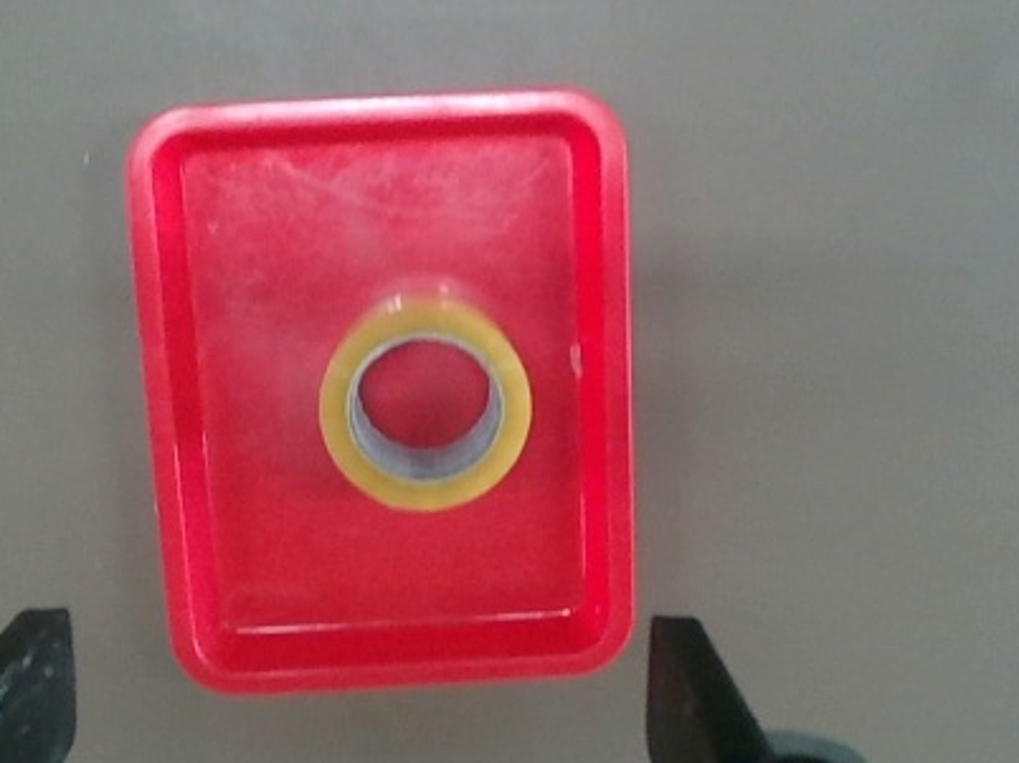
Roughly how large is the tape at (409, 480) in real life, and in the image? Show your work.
Real span ~ 11.4 cm
Edge pixels: (425, 297), (425, 510)
Span in the image = 510 - 297 = 213 px
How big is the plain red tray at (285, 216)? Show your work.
Real span ~ 33.1 cm
Edge pixels: (373, 100), (402, 683)
Span in the image = sqrt((402 - 373)**2 + (683 - 100)**2) = 584 px
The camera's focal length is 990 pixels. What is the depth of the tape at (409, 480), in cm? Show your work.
Distance = focal length * real span / span in the image = 990 * 11.4 / 213 = 53.0 cm
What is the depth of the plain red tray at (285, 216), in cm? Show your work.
Distance = focal length * real span / span in the image = 990 * 33.1 / 584 = 56.1 cm
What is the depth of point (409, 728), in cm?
60.2
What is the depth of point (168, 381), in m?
0.541
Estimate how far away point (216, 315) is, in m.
0.563
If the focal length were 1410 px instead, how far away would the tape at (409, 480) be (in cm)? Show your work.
Distance = focal length * real span / span in the image = 1410 * 11.4 / 213 = 75.5 cm
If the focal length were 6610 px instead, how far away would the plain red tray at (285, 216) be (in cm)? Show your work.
Distance = focal length * real span / span in the image = 6610 * 33.1 / 584 = 374.6 cm
